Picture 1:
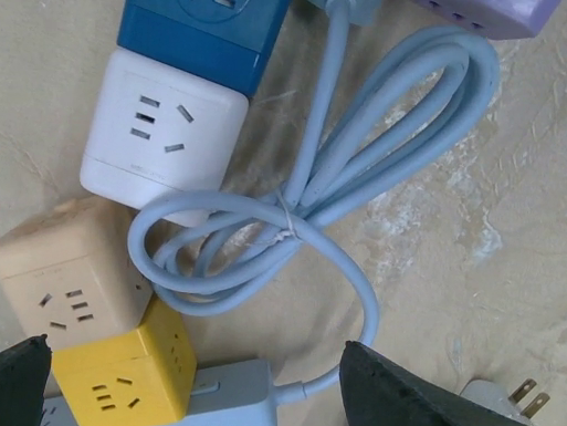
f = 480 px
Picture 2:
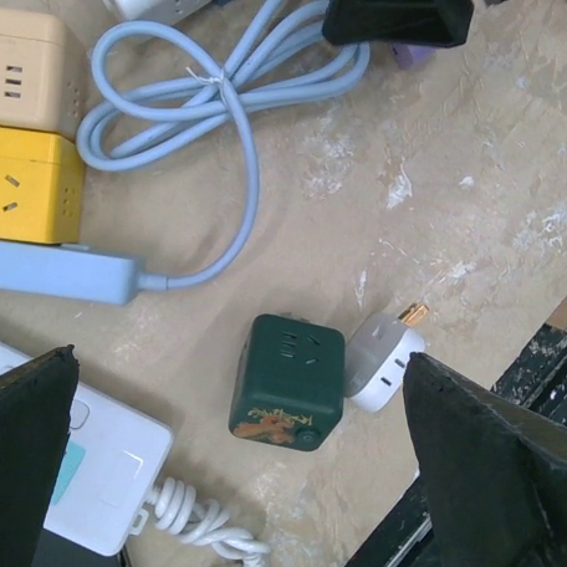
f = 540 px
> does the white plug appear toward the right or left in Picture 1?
Left.
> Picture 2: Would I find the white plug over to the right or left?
Right.
